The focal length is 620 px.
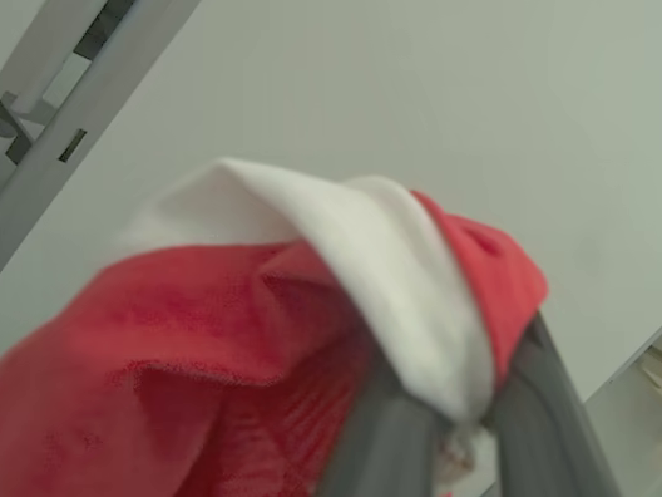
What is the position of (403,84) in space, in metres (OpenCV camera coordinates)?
(0.072, -0.165, 0.609)

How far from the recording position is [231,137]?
1.965 feet

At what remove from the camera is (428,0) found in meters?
0.558

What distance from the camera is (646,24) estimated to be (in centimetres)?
63.8

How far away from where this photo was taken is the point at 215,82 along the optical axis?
1.840ft

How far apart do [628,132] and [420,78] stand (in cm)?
32.3

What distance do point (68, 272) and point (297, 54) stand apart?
12.09 inches

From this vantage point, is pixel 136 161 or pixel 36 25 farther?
pixel 136 161

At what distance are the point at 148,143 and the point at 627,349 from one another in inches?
35.78

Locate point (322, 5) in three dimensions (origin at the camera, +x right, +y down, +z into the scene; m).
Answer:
(-0.007, -0.215, 0.539)

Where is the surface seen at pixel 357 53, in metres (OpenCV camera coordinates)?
(0.025, -0.185, 0.576)

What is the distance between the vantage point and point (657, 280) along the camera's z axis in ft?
3.181

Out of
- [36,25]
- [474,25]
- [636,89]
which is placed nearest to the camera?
[36,25]

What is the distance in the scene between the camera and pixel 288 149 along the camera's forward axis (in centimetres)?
62.2

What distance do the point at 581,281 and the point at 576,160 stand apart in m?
0.244

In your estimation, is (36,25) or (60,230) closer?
(36,25)

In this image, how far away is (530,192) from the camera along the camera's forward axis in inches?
29.72

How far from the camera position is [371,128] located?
63.1 cm

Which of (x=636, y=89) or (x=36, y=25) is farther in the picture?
(x=636, y=89)

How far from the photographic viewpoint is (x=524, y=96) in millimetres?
657

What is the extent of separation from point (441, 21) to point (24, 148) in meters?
0.387

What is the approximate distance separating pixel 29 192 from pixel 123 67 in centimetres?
14.5

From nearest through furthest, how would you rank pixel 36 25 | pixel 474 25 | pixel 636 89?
pixel 36 25, pixel 474 25, pixel 636 89
